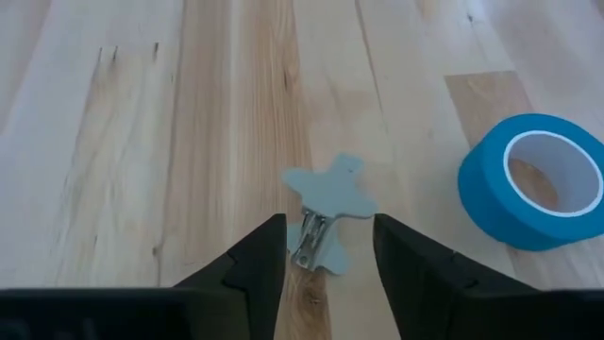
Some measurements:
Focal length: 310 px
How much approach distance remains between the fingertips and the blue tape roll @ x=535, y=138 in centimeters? 4.7
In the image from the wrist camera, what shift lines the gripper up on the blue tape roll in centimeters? right by 10.2 and up by 2.1
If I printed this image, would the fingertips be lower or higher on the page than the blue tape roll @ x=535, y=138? lower
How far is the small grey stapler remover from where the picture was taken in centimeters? 12.4
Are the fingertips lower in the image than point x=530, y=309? no
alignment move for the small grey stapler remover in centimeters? right by 0.2 and up by 0.3
